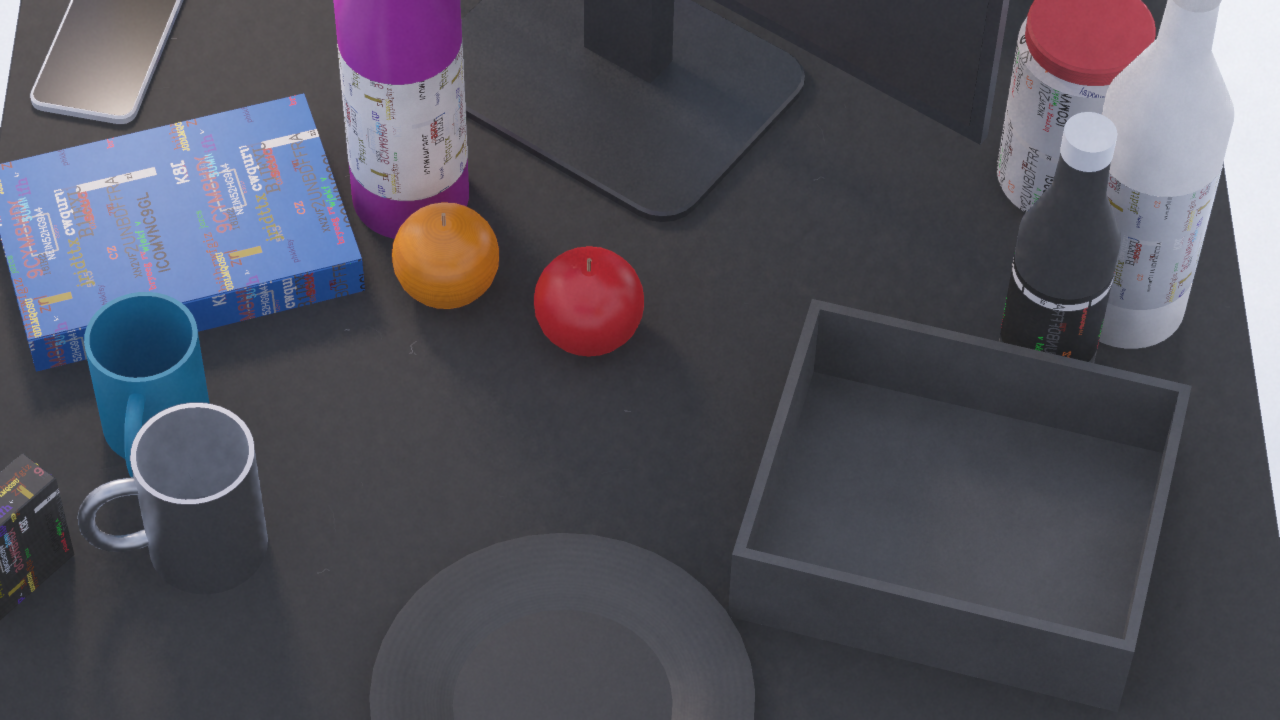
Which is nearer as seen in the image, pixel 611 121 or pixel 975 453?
pixel 975 453

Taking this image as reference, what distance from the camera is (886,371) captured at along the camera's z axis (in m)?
1.913

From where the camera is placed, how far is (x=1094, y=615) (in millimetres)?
1831

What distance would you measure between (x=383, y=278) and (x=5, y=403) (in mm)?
249

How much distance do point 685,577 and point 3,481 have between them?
0.399 m

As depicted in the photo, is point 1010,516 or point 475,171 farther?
point 475,171

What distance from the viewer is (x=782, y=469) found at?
1883mm

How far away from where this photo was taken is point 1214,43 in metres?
2.965

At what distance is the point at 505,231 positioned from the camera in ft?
6.563

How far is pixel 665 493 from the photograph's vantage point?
188.2 cm

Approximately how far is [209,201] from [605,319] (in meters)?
0.273

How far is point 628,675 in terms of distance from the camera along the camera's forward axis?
180.1cm

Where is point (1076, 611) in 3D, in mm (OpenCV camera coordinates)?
(258, 148, 1832)

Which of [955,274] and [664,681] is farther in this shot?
[955,274]

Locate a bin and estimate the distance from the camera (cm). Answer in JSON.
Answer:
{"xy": [960, 504], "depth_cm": 187.6}

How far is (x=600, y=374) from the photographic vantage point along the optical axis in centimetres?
193.4

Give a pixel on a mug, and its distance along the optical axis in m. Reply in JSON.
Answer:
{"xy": [140, 351], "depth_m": 1.899}

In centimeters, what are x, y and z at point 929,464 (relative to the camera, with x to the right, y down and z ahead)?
(17.6, 6.4, 189.3)

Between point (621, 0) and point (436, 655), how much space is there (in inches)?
18.62
